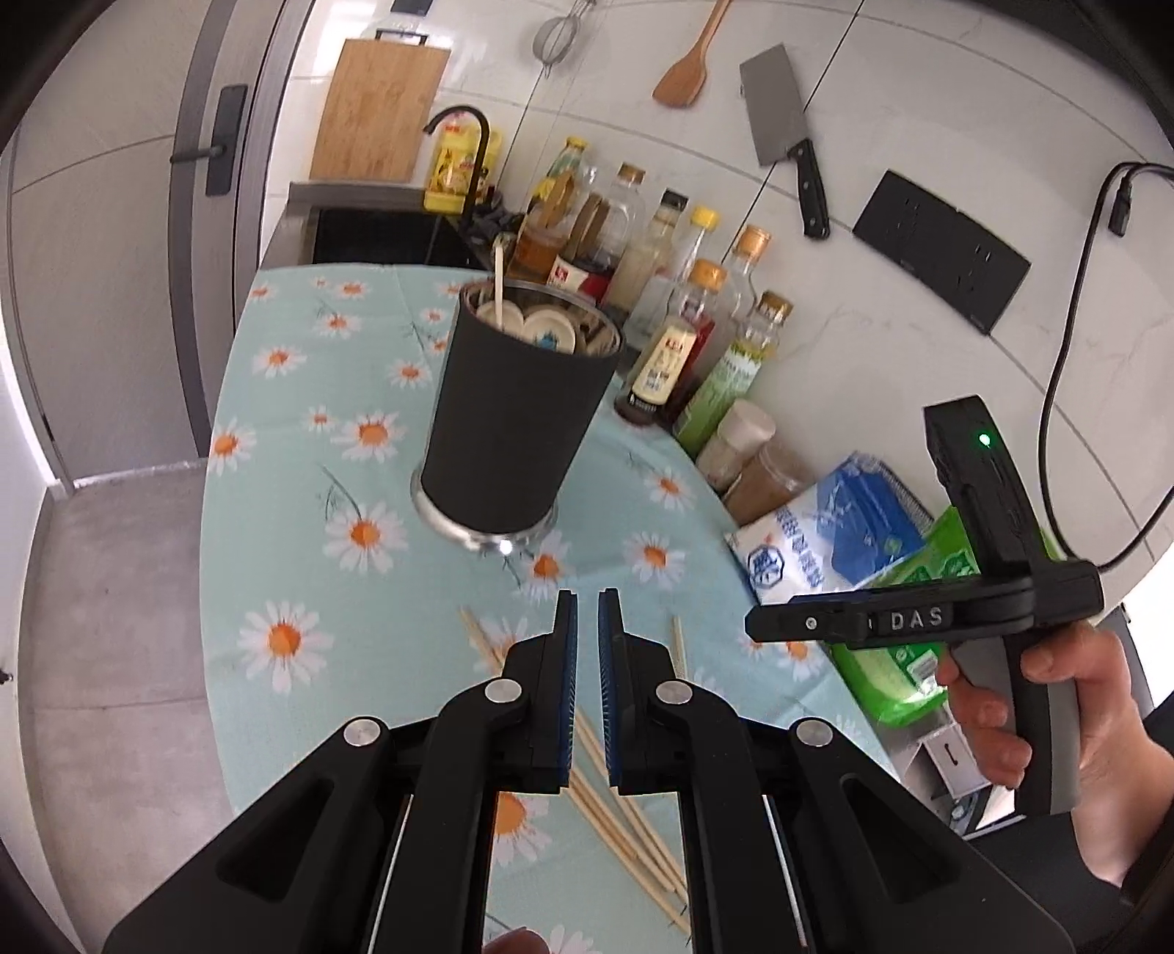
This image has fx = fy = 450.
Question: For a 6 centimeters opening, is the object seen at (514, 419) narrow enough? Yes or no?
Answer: No

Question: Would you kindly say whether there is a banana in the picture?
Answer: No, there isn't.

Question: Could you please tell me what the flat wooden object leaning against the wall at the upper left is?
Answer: A cutting board

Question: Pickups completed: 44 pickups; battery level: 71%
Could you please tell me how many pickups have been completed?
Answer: 44 pickups

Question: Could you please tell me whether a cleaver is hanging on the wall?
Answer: Yes, it is.

